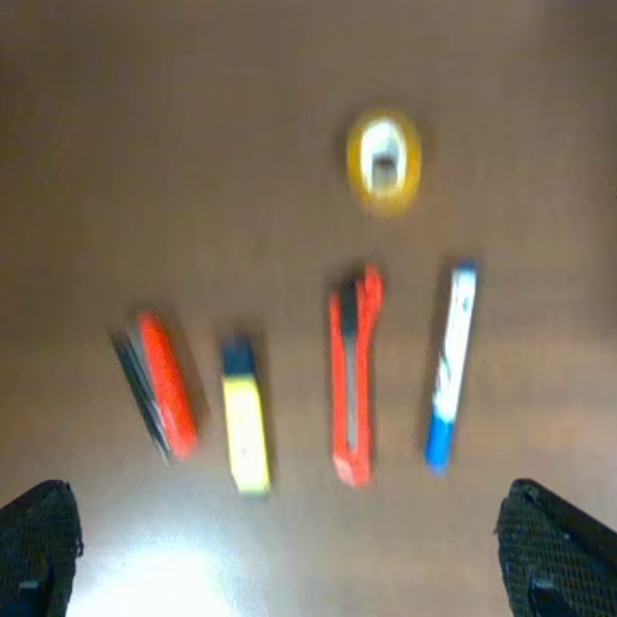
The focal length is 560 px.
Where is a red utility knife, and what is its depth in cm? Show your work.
Position in the image: (357, 297)
Edge pixels: (356, 276), (356, 485)
Span in pixels = 485 - 276 = 209 px
True span ≈ 15.3 cm
Distance from the camera = focal length × true span / span in pixels = 560 × 15.3 / 209 = 41.0 cm
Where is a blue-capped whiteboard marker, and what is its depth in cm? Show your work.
Position in the image: (463, 275)
Edge pixels: (435, 473), (467, 262)
Span in pixels = √((467 - 435)² + (473 - 262)²) = 213 px
True span ≈ 14.7 cm
Distance from the camera = focal length × true span / span in pixels = 560 × 14.7 / 213 = 38.6 cm
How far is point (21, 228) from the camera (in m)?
0.49
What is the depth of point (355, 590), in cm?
40.8
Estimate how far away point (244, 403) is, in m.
0.42
